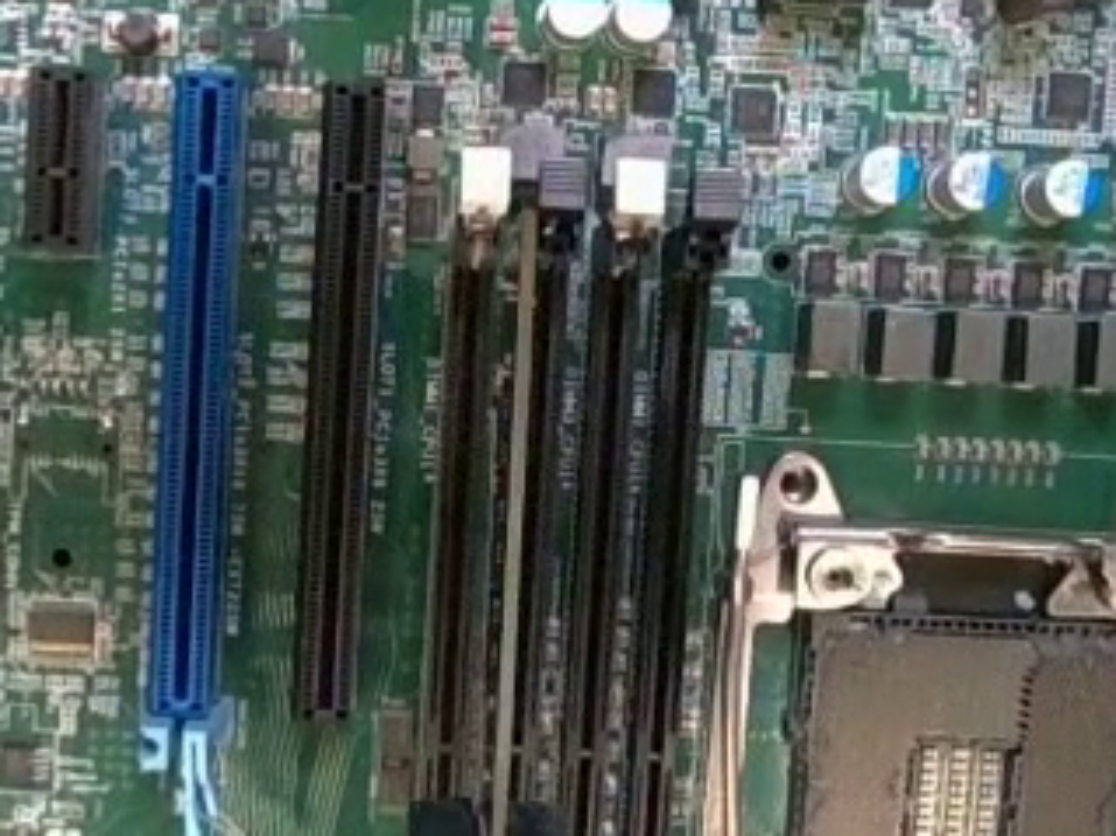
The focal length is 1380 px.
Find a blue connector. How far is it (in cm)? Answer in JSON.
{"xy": [201, 407], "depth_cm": 19.3}
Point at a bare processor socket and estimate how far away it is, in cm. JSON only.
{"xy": [974, 788], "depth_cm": 20.4}
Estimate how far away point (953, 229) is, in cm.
19.9
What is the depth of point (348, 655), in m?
0.197
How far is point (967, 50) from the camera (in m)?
0.197
